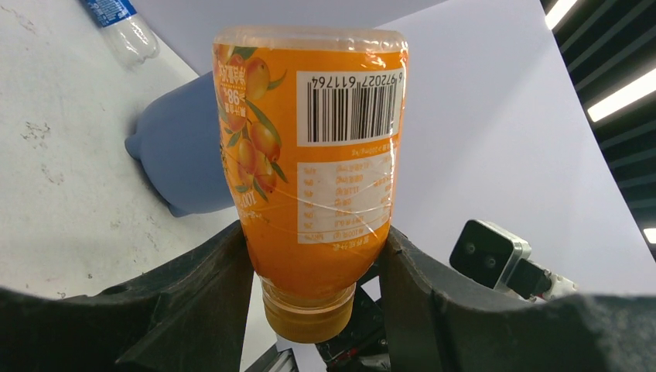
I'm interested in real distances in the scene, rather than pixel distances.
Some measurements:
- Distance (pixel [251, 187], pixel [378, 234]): 4.6 cm
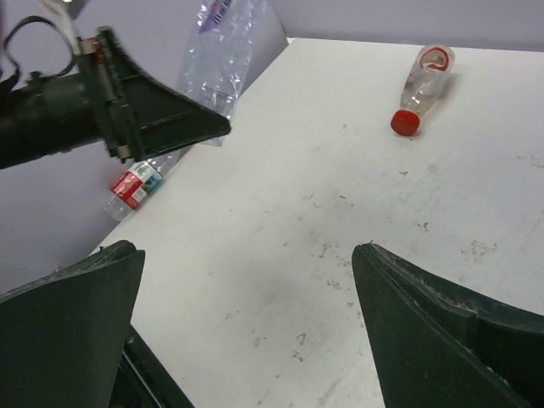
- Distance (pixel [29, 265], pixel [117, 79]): 59.0 cm
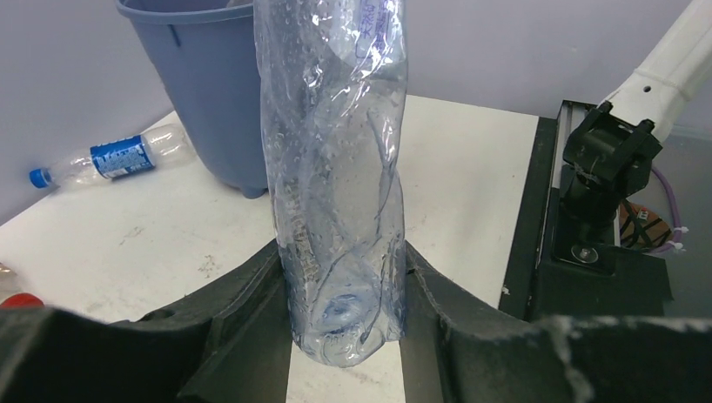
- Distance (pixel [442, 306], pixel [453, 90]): 77.7 cm
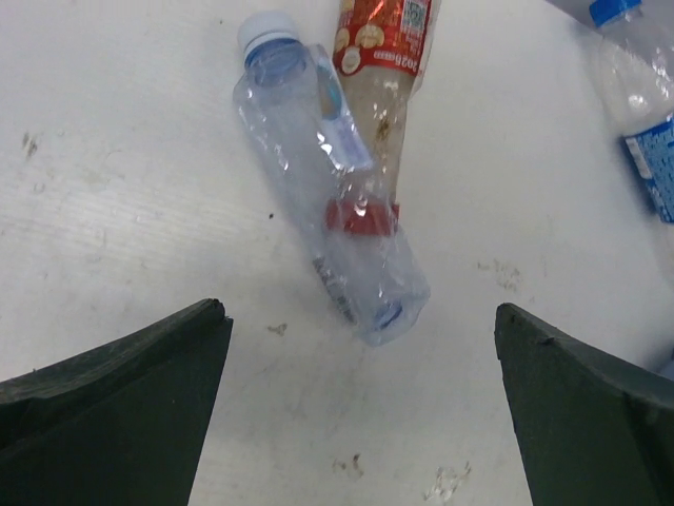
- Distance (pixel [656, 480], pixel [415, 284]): 18.9 cm
